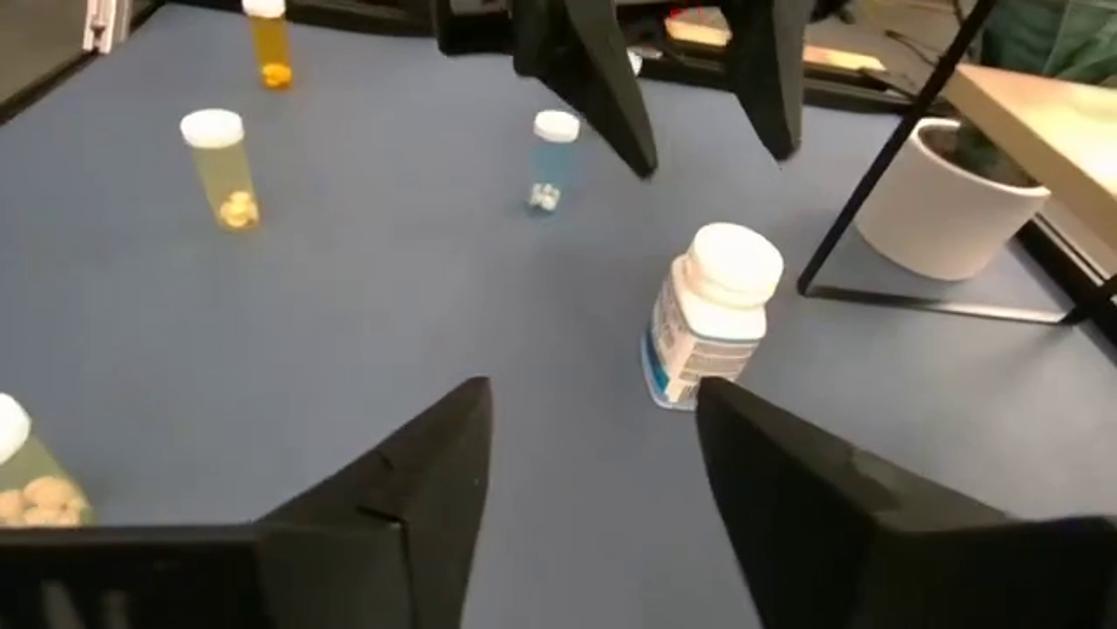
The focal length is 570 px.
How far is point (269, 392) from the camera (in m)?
0.25
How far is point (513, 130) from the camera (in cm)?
44.4
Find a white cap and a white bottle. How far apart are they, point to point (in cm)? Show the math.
White cap: pixel (555, 123), depth: about 33.8 cm
White bottle: pixel (707, 325), depth: about 23.8 cm
Offset in the image plane: about 13.4 cm
Depth offset = 33.8 - 23.8 = 10.0 cm
Total distance = sqrt(offset in the image plane^2 + depth offset^2) = sqrt(13.4^2 + 10.0^2) = 16.7 cm
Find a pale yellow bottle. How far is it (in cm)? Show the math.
Position in the image: (212, 124)
Edges: (207, 111), (246, 229)
Span in the image = sqrt((246 - 207)^2 + (229 - 111)^2) = 124 px
Real span: about 6.3 cm
Depth = focal length * real span / span in the image = 570 * 6.3 / 124 = 29.0 cm
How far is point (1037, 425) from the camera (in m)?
0.31
